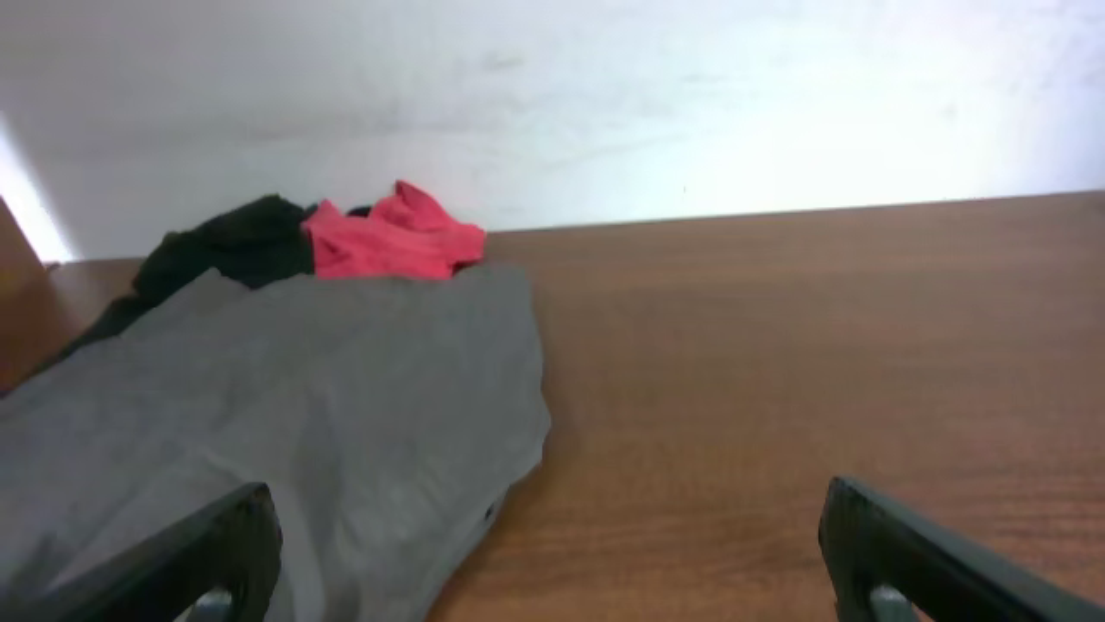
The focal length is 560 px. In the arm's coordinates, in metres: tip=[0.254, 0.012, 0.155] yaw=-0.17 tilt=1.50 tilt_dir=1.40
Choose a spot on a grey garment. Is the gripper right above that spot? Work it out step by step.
Grey garment: at (339, 389)
Where the gripper would land: below the image
Offset right in the image: about -0.133 m
Offset up in the image: about 0.197 m
Image right, in the arm's axes = (cos(yaw), sin(yaw)) = (cos(-0.17), sin(-0.17)) = (0.986, -0.169)
Image up, in the arm's axes = (-sin(yaw), cos(yaw)) = (0.169, 0.986)
Move = offset right * image right + offset up * image up = -0.133 * (0.986, -0.169) + 0.197 * (0.169, 0.986) = (-0.098, 0.217) m
Goal = tip + move = (0.254, 0.012) + (-0.098, 0.217) = (0.156, 0.229) m
Length of the move = sqrt((-0.098)^2 + 0.217^2) = 0.238 m
Lined up (within 0.02 m)? 0.238 >= 0.02, so no
